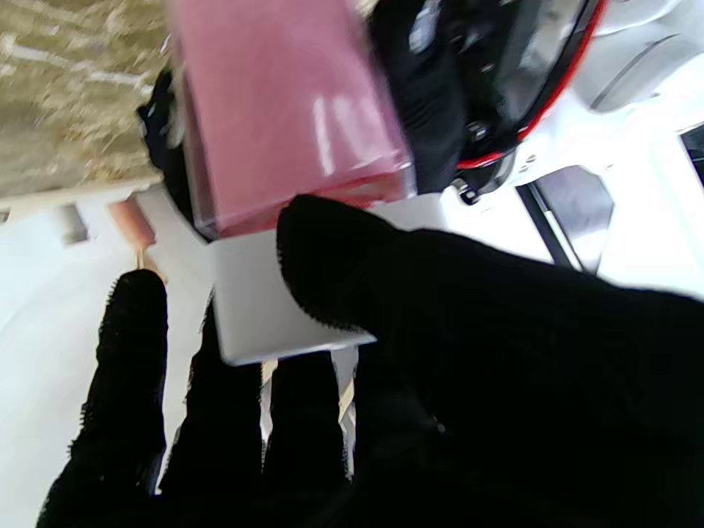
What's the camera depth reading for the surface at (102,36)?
Approximately 290 millimetres
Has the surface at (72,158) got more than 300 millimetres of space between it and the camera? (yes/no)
Yes
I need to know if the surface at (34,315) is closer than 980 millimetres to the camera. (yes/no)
Yes
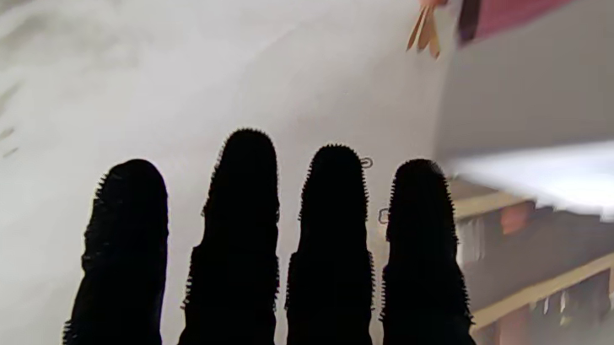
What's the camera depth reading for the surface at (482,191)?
Approximately 800 millimetres
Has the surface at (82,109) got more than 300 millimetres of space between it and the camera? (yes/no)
Yes
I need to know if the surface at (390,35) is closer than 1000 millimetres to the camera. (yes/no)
Yes
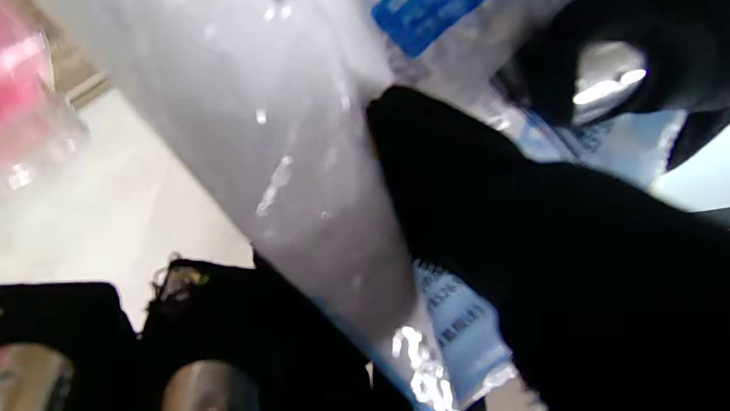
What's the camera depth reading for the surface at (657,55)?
Approximately 89 millimetres
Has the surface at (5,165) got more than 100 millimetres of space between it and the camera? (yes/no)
Yes
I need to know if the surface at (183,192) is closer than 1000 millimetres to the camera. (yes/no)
Yes
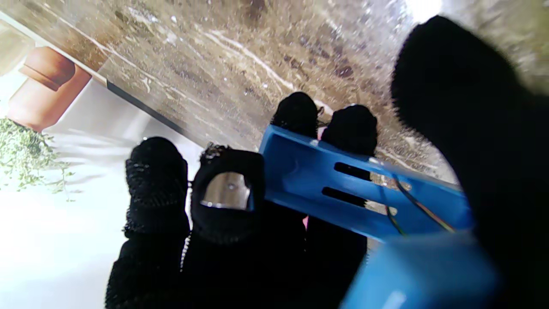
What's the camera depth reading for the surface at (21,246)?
Approximately 459 millimetres
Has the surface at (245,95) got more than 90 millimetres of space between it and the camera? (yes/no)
Yes
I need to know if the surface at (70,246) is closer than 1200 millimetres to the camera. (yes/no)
Yes
